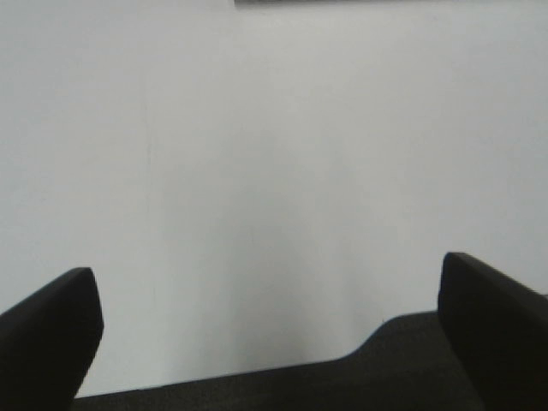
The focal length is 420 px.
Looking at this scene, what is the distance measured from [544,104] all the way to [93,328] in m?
0.456

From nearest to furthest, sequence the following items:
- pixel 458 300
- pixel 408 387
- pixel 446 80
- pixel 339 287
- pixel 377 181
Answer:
pixel 458 300, pixel 408 387, pixel 339 287, pixel 377 181, pixel 446 80

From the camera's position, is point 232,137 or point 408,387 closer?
point 408,387

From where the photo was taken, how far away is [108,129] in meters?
0.383

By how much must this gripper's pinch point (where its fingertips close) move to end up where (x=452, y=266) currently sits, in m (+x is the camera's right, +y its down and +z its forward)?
(0.048, -0.010, -0.007)

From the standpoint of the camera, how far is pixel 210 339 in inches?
12.54

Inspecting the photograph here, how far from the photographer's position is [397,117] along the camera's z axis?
406 millimetres

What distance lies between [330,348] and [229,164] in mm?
173

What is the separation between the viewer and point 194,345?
0.316 m

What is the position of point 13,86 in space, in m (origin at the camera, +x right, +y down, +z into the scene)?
(-0.239, -0.092, 0.393)

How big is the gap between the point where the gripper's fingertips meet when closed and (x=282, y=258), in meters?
0.228

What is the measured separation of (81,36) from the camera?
41.9 cm

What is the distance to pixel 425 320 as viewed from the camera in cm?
33.5

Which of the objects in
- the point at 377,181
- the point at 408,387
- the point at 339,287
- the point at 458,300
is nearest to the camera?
the point at 458,300

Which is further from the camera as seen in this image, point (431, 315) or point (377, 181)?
point (377, 181)

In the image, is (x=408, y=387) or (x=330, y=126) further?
(x=330, y=126)

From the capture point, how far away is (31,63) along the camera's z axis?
404 millimetres

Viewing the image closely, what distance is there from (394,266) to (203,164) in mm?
185

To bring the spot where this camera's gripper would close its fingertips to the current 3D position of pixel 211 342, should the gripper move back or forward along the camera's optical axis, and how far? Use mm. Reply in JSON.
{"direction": "forward", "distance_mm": 197}

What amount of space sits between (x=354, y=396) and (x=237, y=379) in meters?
0.084

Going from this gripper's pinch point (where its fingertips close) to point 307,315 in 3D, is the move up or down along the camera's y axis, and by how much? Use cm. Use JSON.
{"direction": "down", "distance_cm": 6.9}

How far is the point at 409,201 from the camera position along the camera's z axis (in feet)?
1.226

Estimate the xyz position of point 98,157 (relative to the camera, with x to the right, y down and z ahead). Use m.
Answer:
(-0.152, -0.026, 0.372)

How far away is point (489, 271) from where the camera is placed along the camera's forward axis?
0.345 ft

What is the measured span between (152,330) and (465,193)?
28.7 centimetres

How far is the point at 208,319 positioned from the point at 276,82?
0.750 ft

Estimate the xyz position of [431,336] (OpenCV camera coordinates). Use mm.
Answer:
(120, 113, 322)
